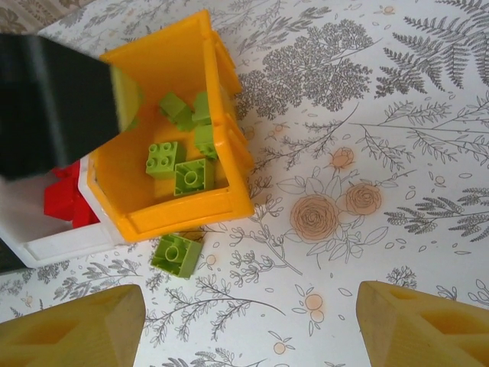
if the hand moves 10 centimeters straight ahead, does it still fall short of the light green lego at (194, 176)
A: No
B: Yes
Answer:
B
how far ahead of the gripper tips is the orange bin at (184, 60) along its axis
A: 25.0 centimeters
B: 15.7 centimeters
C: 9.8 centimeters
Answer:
A
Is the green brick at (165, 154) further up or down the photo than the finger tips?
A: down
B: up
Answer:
B
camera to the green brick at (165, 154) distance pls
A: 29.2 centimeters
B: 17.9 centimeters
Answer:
A
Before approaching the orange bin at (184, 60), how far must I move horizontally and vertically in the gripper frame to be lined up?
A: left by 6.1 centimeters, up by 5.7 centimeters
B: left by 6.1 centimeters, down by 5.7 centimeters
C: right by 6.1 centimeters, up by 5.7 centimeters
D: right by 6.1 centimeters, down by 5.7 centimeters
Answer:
A
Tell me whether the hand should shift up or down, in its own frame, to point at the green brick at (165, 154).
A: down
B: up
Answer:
A
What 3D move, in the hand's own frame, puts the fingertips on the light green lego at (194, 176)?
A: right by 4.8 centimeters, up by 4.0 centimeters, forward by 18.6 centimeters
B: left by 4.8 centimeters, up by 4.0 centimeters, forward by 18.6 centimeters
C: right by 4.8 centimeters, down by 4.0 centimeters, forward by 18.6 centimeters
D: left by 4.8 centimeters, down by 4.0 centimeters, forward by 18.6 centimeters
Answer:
D
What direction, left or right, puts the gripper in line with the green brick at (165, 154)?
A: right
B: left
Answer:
B
